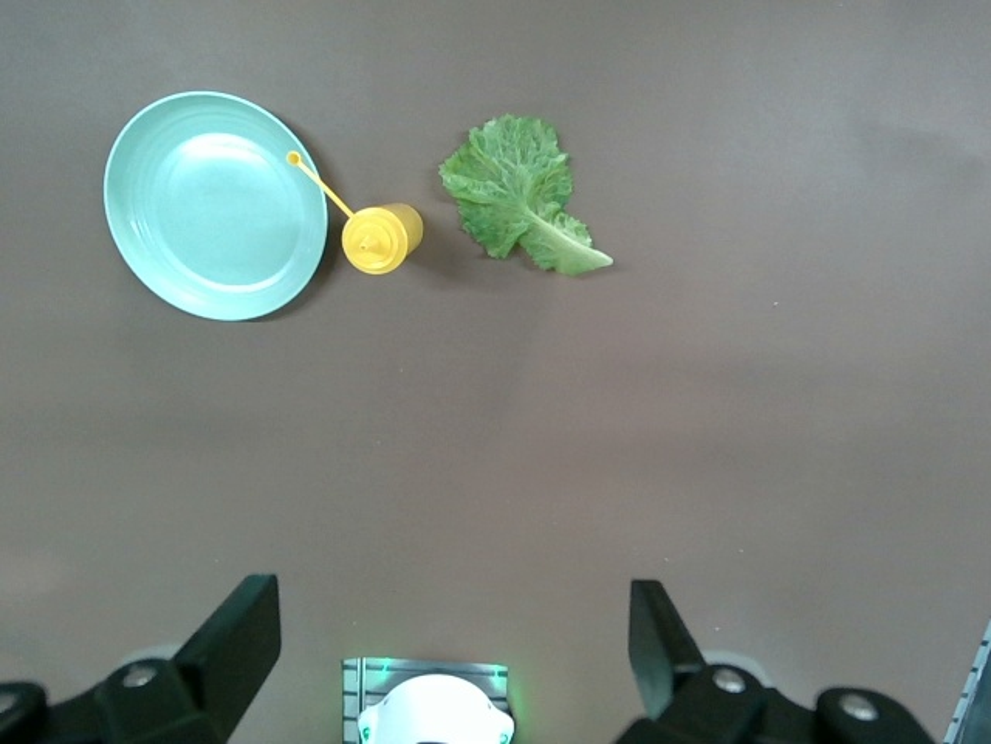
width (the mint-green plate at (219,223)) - 7.2 in
